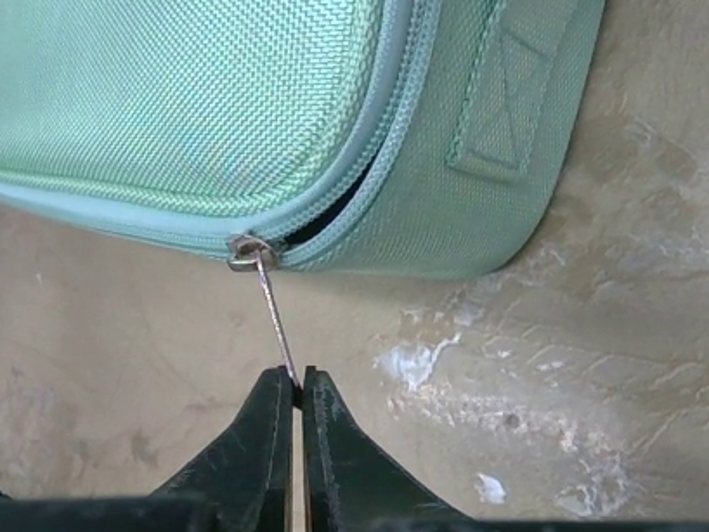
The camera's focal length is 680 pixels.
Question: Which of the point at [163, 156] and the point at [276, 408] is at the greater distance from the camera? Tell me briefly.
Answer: The point at [163, 156] is more distant.

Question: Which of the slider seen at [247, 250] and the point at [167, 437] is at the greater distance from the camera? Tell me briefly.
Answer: The point at [167, 437] is more distant.

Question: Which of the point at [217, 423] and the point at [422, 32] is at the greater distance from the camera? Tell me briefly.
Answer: The point at [217, 423] is more distant.

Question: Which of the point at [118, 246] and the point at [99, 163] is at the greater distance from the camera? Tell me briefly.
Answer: The point at [118, 246] is more distant.

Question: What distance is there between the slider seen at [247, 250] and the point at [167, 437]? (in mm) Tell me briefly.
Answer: About 188 mm apart.

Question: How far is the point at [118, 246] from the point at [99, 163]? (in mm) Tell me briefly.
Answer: Roughly 158 mm in a straight line.

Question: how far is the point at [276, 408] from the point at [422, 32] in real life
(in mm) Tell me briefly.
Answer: approx 77 mm

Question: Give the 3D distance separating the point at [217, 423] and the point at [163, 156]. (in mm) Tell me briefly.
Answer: Looks like 151 mm.

